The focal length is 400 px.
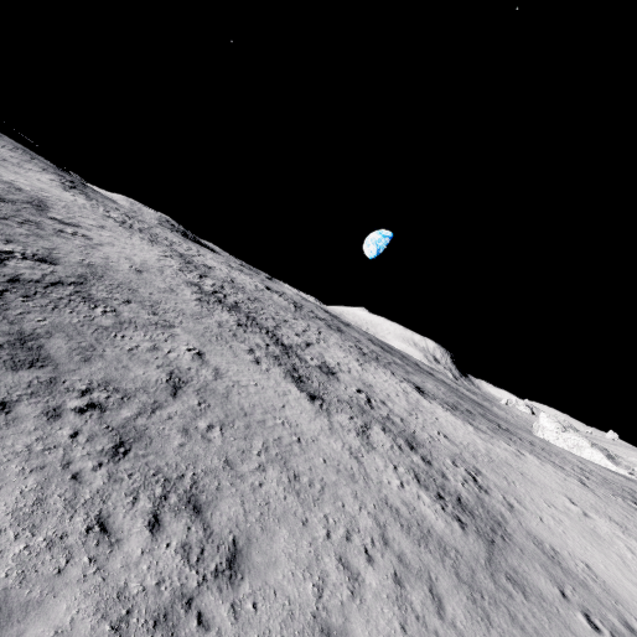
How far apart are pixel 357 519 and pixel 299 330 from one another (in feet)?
88.3

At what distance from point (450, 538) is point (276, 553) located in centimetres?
730

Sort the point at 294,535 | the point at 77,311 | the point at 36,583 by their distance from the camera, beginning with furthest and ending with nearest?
the point at 77,311, the point at 294,535, the point at 36,583

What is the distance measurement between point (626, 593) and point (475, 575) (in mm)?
8364

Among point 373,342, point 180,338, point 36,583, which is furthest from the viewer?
point 373,342

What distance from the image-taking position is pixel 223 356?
20.1 meters

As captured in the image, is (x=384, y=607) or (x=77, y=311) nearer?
(x=384, y=607)

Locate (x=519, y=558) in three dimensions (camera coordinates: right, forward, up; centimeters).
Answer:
(749, 1433, -895)

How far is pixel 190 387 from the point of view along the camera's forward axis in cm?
1514

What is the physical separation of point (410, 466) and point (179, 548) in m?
12.2

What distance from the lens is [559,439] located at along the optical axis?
6268cm

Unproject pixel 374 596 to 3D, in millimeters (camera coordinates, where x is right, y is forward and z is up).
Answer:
(1390, 9534, -6865)

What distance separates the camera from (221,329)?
80.6 ft

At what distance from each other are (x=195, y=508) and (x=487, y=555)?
10486mm

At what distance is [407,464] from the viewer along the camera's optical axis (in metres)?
18.0

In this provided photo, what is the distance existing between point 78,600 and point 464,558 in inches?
444

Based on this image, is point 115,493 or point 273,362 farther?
point 273,362

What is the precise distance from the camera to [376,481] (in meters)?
15.1

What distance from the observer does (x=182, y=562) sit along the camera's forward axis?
317 inches

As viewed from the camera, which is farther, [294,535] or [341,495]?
[341,495]

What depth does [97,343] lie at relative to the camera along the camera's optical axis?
1479 cm

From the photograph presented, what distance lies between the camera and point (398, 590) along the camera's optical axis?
10082mm

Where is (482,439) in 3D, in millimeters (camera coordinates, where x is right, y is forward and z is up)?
(12481, 29589, -9253)
